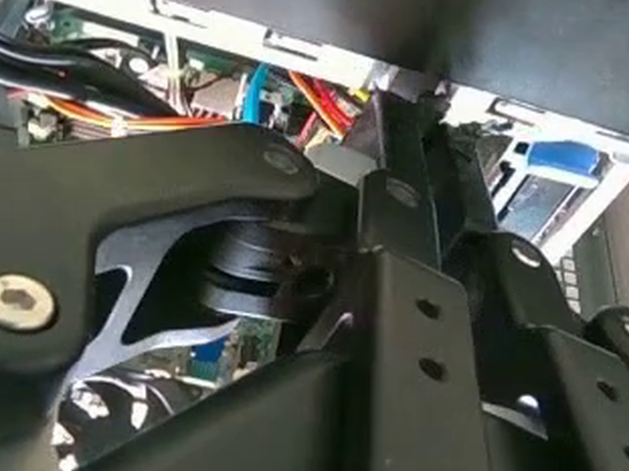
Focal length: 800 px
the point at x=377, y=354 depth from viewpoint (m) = 0.081
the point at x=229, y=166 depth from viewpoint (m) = 0.110
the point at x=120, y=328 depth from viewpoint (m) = 0.101
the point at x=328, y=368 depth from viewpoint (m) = 0.085
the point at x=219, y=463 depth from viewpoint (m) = 0.069
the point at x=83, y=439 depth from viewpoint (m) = 0.463
